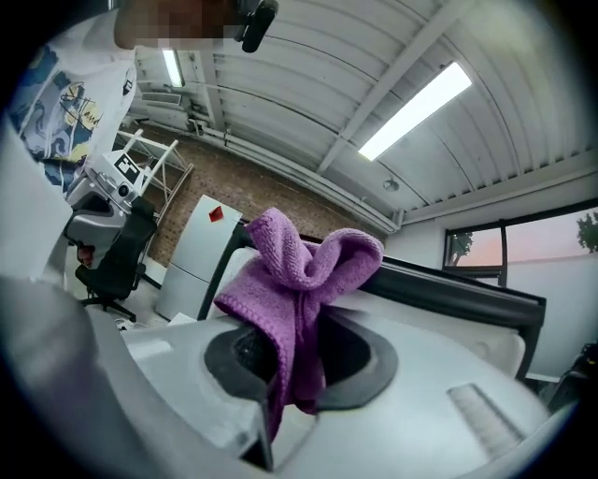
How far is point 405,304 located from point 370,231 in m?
2.53

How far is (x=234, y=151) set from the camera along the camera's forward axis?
5.684 feet

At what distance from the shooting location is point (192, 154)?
168.1cm

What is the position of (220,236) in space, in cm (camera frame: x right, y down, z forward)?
(-79.9, 0.1, 122.5)

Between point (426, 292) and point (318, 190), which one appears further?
point (318, 190)

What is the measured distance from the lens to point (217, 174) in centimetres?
178.0

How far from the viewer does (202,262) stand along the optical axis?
1.15 m

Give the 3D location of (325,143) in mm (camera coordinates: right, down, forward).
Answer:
(269, -1149, 1554)

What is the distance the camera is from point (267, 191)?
195.8 cm

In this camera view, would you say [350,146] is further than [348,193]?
No

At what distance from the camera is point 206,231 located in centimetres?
119.3

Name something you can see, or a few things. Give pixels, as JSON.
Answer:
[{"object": "cloth", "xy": [299, 272]}]

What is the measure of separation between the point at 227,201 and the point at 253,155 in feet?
2.39

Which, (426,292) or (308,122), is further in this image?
(308,122)

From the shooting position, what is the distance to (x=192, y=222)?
3.815ft

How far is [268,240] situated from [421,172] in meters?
2.01

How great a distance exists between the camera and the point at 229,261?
6.71 inches

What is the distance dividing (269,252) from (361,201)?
206.6 cm
